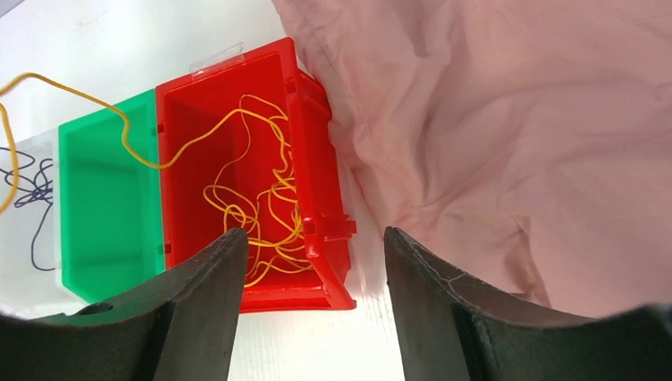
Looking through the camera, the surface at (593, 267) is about 199 mm away.
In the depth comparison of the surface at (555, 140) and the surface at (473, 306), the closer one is the surface at (473, 306).
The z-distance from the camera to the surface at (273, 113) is 322 mm.
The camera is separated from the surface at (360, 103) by 267 mm.
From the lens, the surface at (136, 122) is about 318 mm away.
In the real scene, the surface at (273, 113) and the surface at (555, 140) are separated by 205 mm, point to point.
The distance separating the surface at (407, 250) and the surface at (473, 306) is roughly 41 mm.
